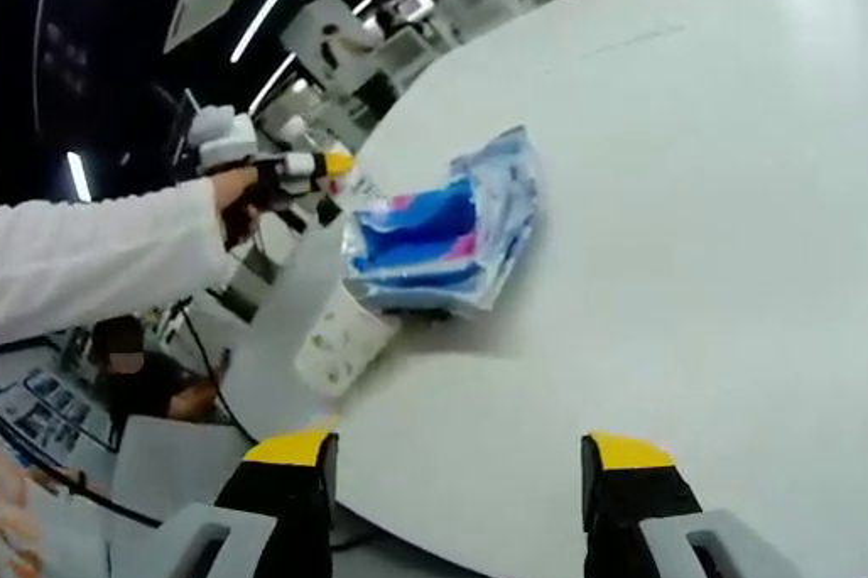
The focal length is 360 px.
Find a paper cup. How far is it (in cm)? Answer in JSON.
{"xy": [350, 335], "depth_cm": 25.1}
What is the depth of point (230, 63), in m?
3.64
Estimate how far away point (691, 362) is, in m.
0.14
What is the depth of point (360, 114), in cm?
374.0
